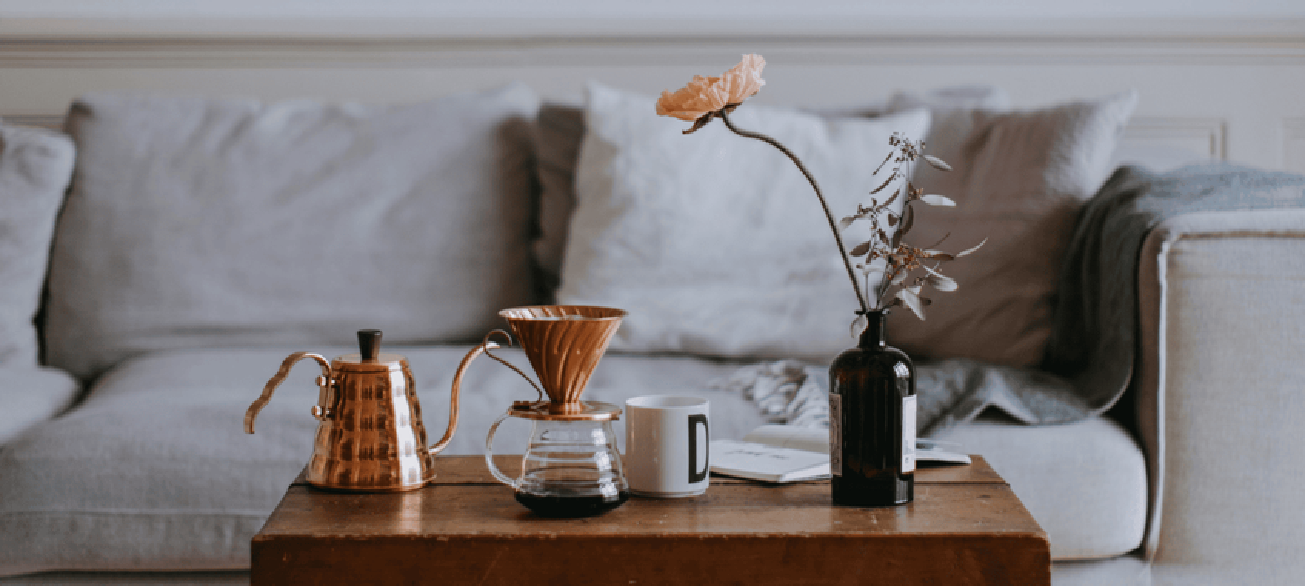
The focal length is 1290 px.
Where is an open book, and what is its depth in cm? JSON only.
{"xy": [797, 452], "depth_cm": 152.1}
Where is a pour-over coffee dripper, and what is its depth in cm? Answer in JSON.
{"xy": [562, 417], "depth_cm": 128.0}
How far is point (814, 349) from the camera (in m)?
2.236
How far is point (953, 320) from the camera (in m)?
2.217
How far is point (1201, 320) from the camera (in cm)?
178.6
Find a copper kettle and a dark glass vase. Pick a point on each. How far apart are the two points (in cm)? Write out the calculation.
Copper kettle: pixel (365, 422), depth ≈ 137.5 cm
Dark glass vase: pixel (873, 422), depth ≈ 130.1 cm
Offset in the image plane ≈ 53.0 cm
Depth offset = 137.5 - 130.1 = 7.4 cm
Distance = sqrt(offset in the image plane^2 + depth offset^2) = sqrt(53.0^2 + 7.4^2) = 53.5 cm
